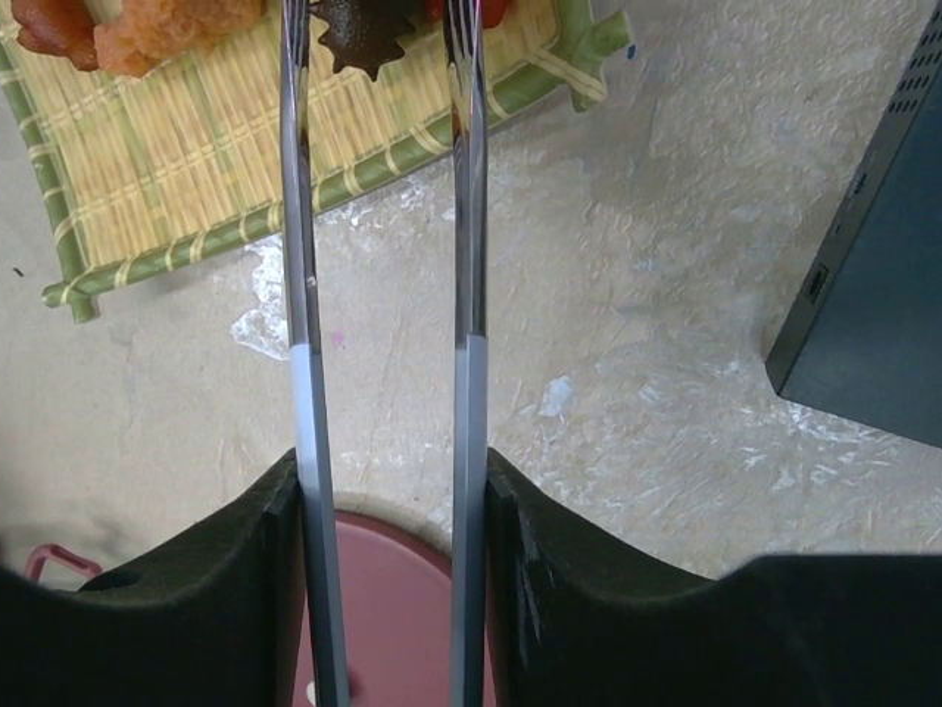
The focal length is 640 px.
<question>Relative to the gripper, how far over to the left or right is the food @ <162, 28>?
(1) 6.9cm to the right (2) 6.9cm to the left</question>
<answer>2</answer>
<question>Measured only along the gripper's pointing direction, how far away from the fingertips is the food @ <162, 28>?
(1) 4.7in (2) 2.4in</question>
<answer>1</answer>
